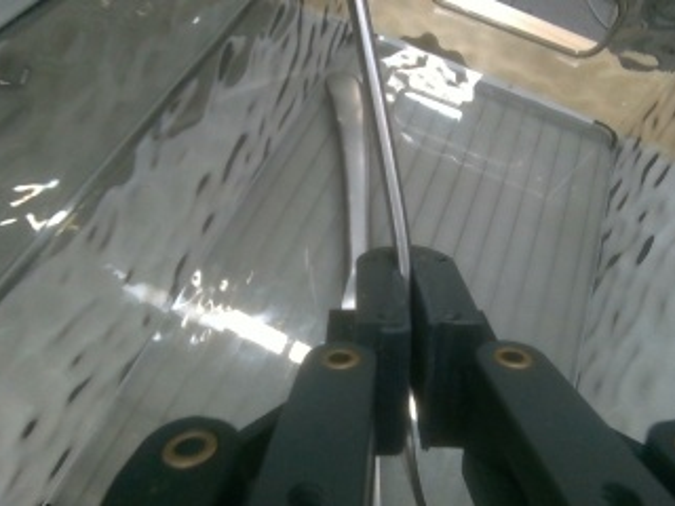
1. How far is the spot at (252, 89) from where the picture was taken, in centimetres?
Approx. 15.9 cm.
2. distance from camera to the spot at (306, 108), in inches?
Approx. 8.3 in.
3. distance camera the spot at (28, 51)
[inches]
Approx. 5.3 in.
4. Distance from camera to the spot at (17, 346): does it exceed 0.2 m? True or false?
False.
